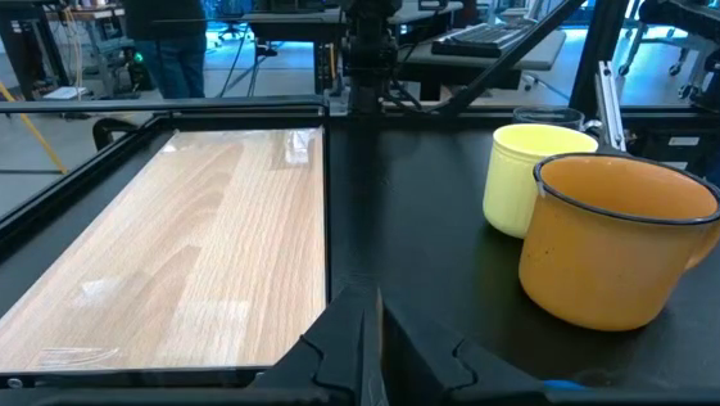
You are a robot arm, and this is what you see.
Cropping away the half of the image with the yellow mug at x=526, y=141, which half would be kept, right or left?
left
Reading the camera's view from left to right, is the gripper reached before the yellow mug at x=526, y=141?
yes
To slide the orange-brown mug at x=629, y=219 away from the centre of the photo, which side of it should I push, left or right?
left
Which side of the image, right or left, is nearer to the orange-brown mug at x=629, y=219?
right
